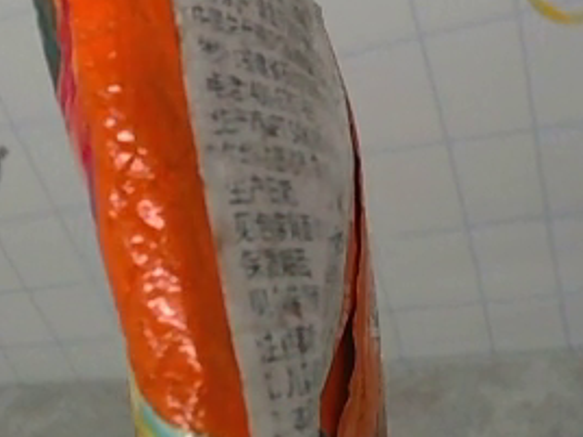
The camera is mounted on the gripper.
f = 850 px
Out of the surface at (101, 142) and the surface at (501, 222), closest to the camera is the surface at (101, 142).
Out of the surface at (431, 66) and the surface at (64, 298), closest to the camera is the surface at (431, 66).
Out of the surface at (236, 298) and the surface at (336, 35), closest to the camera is the surface at (236, 298).
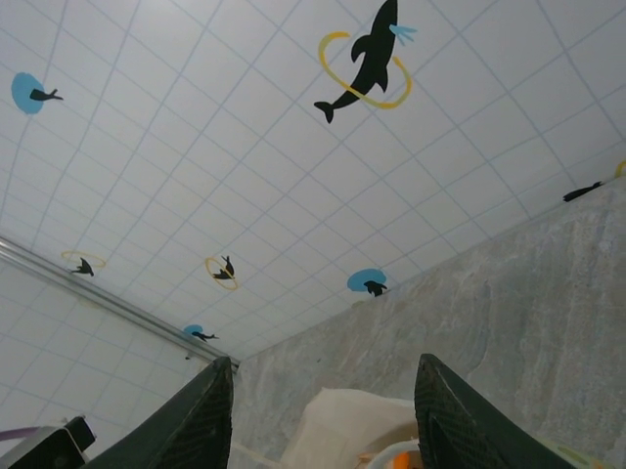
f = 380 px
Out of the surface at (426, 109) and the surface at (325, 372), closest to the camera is the surface at (426, 109).
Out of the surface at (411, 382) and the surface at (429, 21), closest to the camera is the surface at (429, 21).
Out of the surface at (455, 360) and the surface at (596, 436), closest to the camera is the surface at (596, 436).
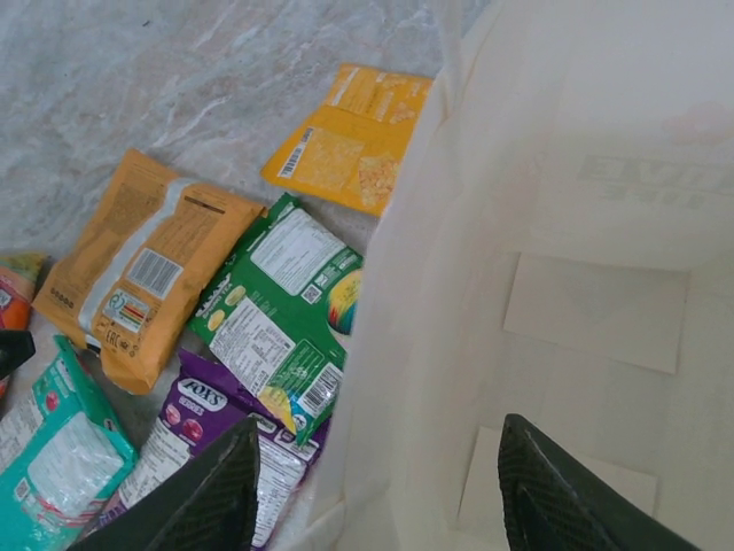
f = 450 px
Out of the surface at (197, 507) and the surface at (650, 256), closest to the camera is the surface at (197, 507).
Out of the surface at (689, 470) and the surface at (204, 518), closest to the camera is the surface at (204, 518).
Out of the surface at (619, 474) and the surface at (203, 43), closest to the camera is the surface at (619, 474).
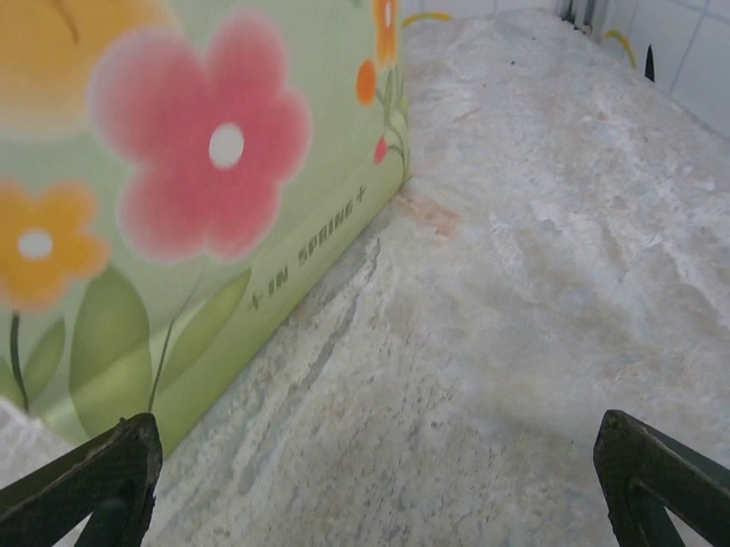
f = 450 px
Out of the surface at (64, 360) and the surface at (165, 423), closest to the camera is the surface at (64, 360).
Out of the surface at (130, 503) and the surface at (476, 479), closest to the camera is the surface at (130, 503).
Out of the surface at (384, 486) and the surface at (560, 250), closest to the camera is the surface at (384, 486).
